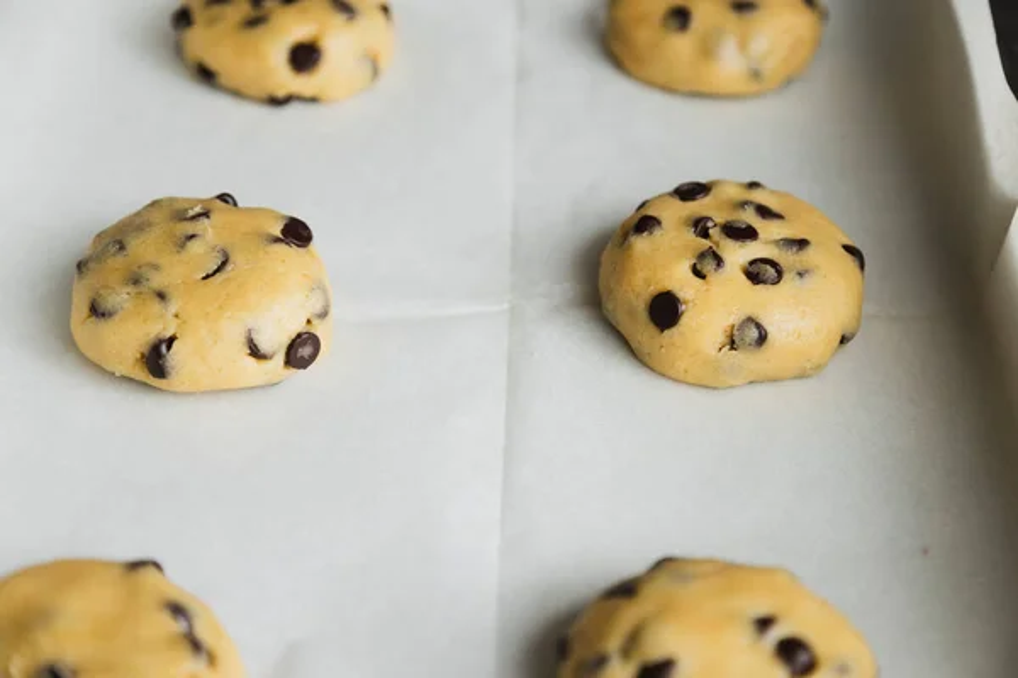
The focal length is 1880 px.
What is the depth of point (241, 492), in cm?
38.9
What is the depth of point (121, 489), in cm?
38.8
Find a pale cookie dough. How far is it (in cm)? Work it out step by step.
Location: (204, 295)
Edge pixels: (75, 295), (330, 295)
Size in the image = 330 - 75 = 255 px
Actual size: about 5.4 cm
Distance = focal length * actual size / size in the image = 1880 * 5.4 / 255 = 39.8 cm
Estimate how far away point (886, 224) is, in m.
0.44
